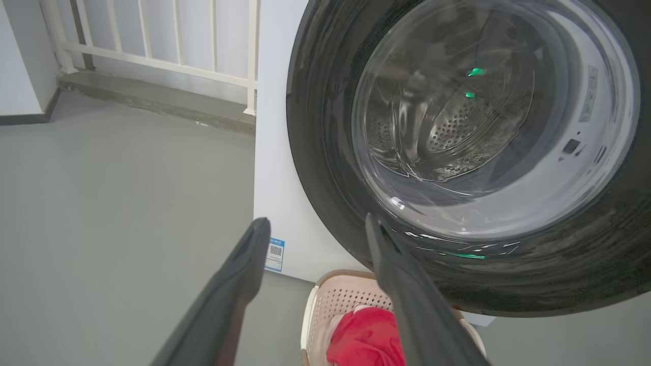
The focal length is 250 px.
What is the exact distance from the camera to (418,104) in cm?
37.0

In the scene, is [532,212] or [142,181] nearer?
[532,212]

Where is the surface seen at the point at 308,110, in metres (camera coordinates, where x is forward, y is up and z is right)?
(0.335, 0.090, -0.022)

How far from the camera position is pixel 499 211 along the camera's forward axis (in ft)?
1.34

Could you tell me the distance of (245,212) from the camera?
73.8 cm

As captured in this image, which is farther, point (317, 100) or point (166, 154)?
point (166, 154)

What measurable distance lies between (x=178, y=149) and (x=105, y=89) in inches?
19.93

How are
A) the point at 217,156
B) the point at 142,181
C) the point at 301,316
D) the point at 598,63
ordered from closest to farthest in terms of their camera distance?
the point at 598,63
the point at 301,316
the point at 142,181
the point at 217,156

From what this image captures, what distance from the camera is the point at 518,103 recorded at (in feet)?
1.11

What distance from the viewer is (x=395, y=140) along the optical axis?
40.2cm

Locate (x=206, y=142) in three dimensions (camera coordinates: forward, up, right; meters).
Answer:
(1.034, 0.145, -0.492)

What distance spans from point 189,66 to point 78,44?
530 mm

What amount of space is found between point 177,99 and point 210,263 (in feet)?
2.80

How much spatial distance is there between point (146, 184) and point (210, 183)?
184 mm

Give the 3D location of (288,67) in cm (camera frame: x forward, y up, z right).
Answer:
(33.6, 15.0, -4.9)

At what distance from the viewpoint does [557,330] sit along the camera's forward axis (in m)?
0.57

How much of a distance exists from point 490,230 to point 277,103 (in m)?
0.41

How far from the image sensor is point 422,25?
0.986 ft

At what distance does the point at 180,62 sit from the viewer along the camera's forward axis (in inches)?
39.60

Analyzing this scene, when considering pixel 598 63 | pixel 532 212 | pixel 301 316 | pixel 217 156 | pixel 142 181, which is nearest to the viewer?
pixel 598 63

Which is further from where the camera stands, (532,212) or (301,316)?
(301,316)

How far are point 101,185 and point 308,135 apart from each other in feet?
2.42

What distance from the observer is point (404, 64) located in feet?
1.10
